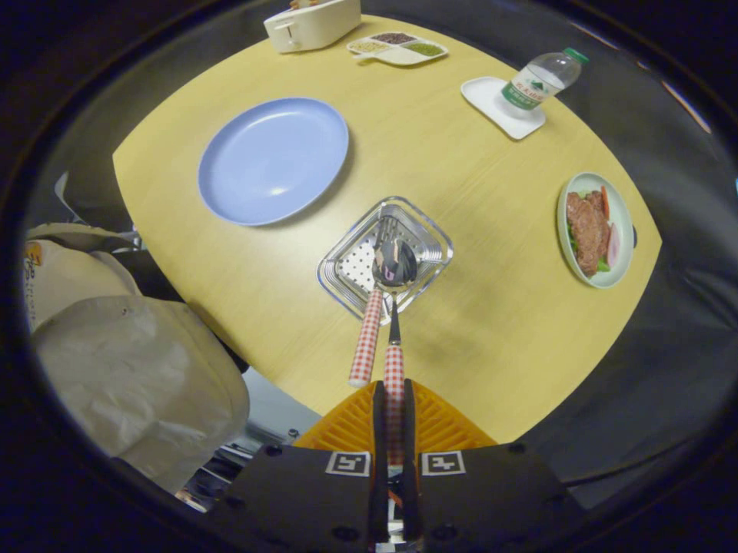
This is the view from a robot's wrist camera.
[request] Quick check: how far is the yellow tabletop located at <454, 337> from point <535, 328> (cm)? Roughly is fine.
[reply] 13
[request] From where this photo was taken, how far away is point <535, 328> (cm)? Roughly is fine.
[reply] 30
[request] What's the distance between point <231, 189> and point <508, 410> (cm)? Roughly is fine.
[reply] 58
